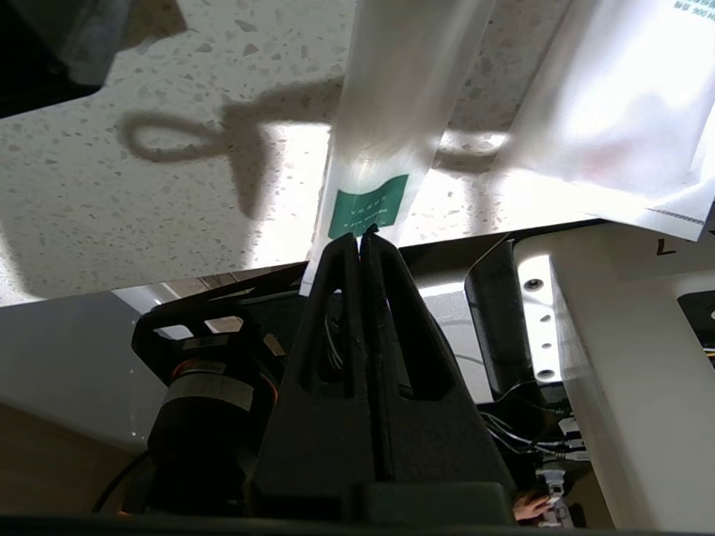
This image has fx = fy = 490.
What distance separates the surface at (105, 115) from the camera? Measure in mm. Roughly 154 millimeters.
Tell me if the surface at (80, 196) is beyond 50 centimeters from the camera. No.
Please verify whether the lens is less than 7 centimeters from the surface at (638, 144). No.
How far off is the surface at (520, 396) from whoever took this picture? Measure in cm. That's 39.9 centimeters.
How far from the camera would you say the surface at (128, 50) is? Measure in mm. Close to 135 millimeters.
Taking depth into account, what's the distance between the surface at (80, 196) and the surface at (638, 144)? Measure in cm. Around 19.7 centimeters.
